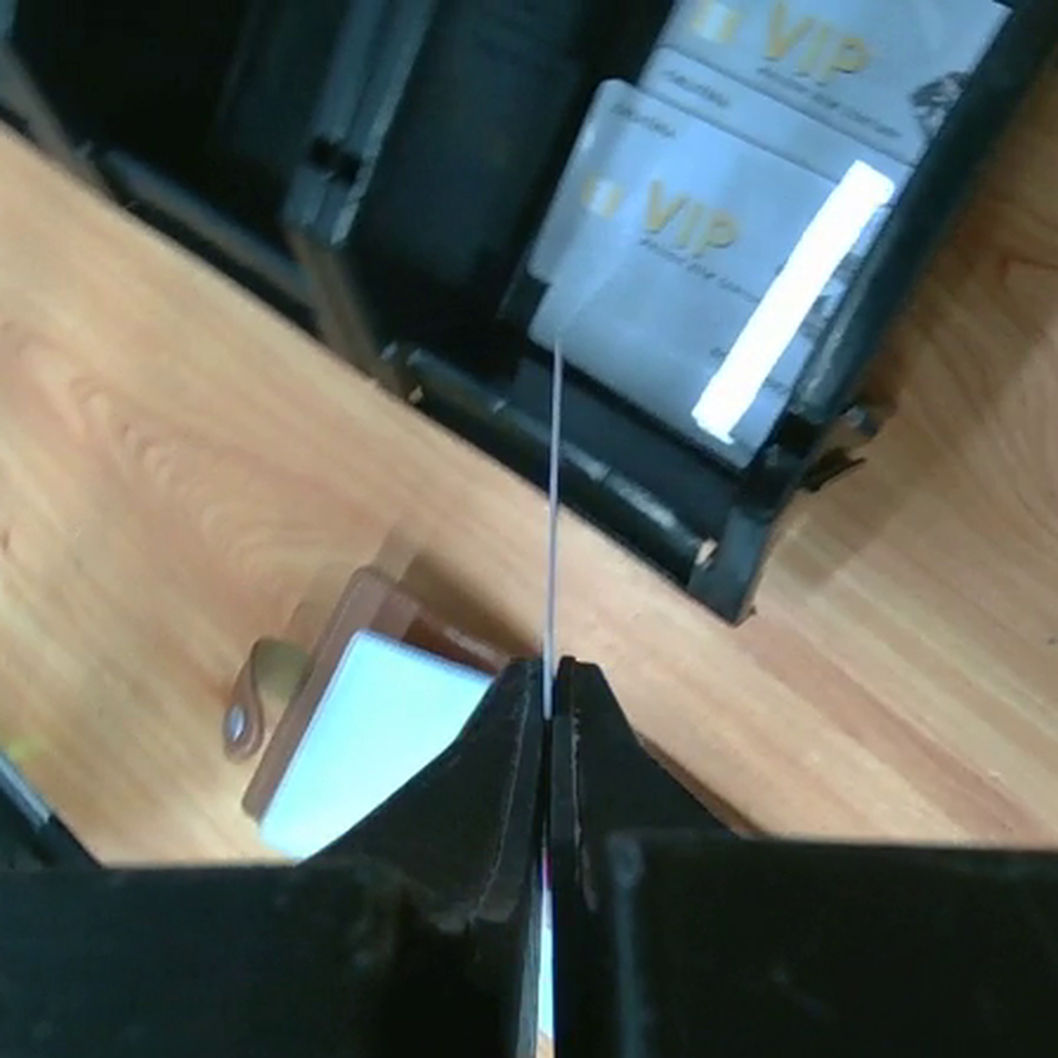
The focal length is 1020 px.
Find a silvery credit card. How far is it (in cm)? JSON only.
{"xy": [700, 234], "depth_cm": 25.7}
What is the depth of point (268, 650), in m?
0.328
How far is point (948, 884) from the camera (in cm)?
3.3
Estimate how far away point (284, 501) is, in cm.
34.3
